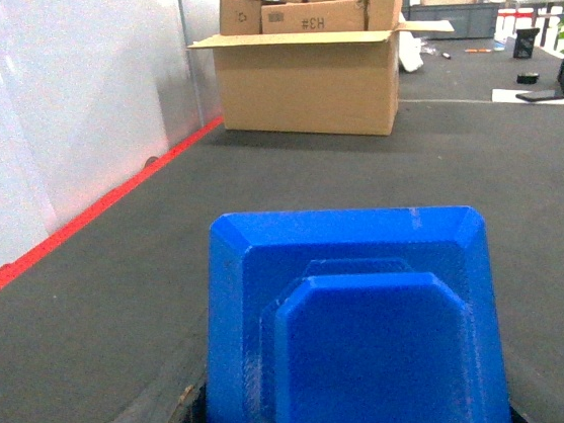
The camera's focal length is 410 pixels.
Checking pixel 272,227 against pixel 171,234, the one with less depth is pixel 272,227.
Looking through the camera, pixel 43,243 is about 72.5 cm away.
The range from the camera to pixel 285,13 is 102.1 cm.
Of pixel 179,11 and pixel 86,277, the camera is closer to pixel 86,277.
